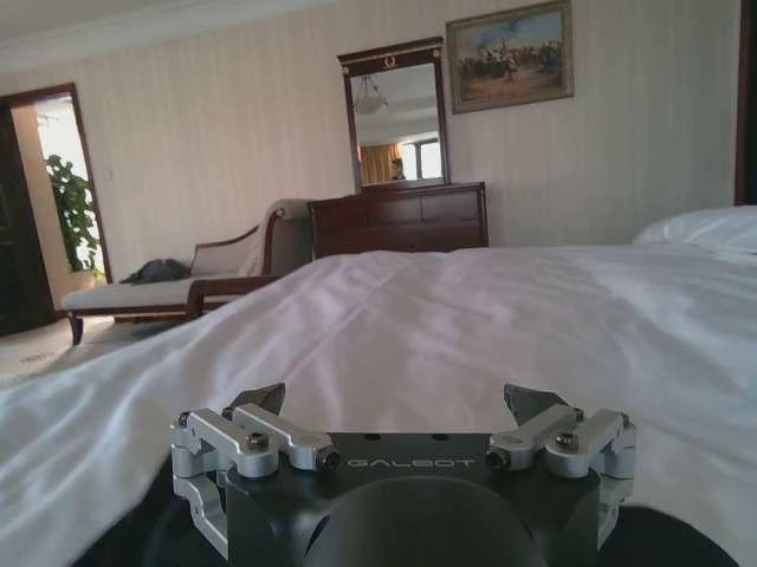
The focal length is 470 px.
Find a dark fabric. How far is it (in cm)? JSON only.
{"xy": [159, 271], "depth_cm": 358.8}
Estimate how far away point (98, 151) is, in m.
3.954
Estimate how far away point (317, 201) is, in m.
3.131
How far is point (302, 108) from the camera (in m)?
3.516
